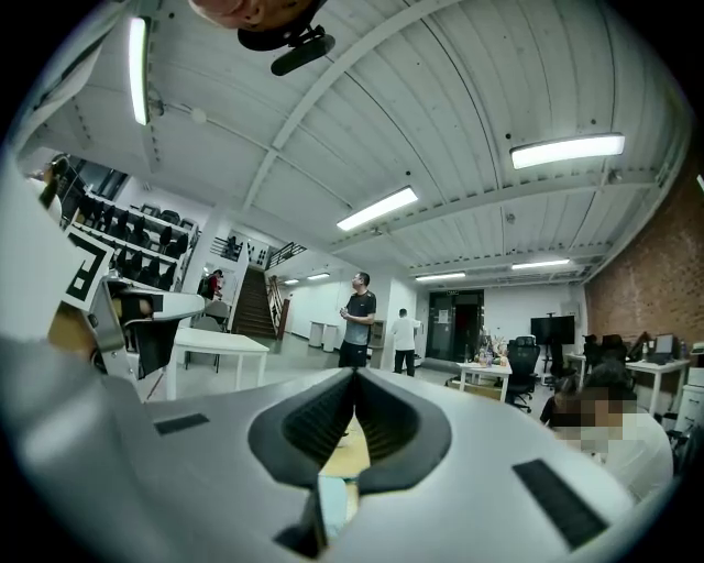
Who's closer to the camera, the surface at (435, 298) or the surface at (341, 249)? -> The surface at (341, 249)
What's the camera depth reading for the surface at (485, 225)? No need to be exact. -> 2.3 m
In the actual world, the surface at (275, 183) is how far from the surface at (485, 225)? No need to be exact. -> 3.5 m
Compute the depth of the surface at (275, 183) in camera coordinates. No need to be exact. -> 2.1 m
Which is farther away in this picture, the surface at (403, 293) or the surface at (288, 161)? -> The surface at (403, 293)
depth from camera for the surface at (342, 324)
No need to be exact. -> 4.7 m
